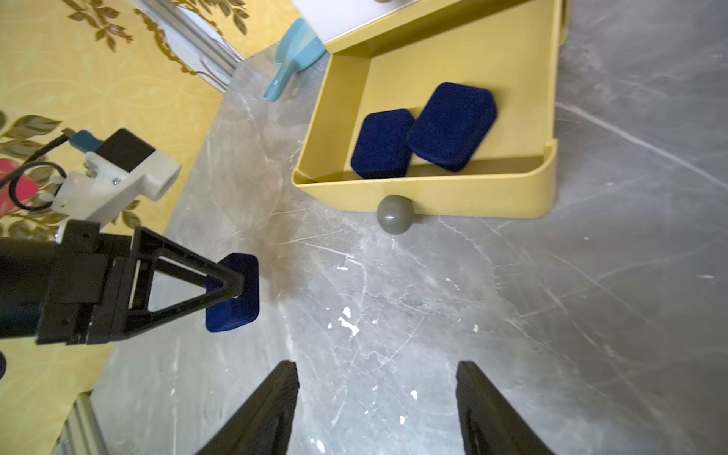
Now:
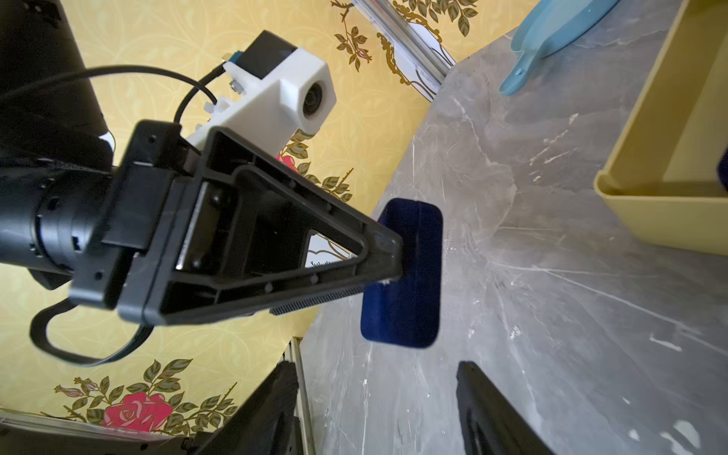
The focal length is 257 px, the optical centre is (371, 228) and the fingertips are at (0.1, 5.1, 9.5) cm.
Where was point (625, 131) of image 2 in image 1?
[306, 141]
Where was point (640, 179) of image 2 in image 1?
[325, 171]
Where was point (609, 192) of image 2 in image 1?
[304, 181]
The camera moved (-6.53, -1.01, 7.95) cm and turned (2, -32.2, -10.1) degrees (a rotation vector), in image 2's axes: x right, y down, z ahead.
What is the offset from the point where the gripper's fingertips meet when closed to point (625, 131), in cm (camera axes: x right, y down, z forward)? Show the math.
Match in image 1: (306, 141)
Lens distortion: small
Without the rotation = (306, 141) rotated by (-2, 32.2, 10.1) degrees = (470, 151)
Shift in x = 470 - 625 = -155 px
Pixels from centre = 470 - 371 = 99 px
Depth = (focal length * move right - pixels from centre * move ahead) / shift = (257 * (-6.53) - 99 * 7.95) / (-155) = (-1678.21 - 787.05) / (-155) = -2465.26 / (-155) = 15.9 cm
Right of the camera ≈ 15.8 cm
Down from the camera ≈ -5.7 cm
Offset = (right, down, depth) - fingertips = (15.8, -5.7, 15.9) - (0.1, 5.1, 9.5) = (15.7, -10.8, 6.4) cm
Between the fingers? no
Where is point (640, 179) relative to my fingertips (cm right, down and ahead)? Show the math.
Match in image 1: (325, 171)
Lens distortion: small
Without the rotation = (325, 171) rotated by (-2, 32.2, 10.1) degrees = (485, 183)
Shift in x = 485 - 640 = -155 px
Pixels from centre = 485 - 371 = 114 px
Depth = (focal length * move right - pixels from centre * move ahead) / shift = (257 * (-6.53) - 114 * 7.95) / (-155) = (-1678.21 - 906.3) / (-155) = -2584.51 / (-155) = 16.7 cm
Right of the camera ≈ 17.6 cm
Down from the camera ≈ -3.0 cm
Offset = (right, down, depth) - fingertips = (17.6, -3.0, 16.7) - (0.1, 5.1, 9.5) = (17.5, -8.1, 7.2) cm
Between the fingers? no
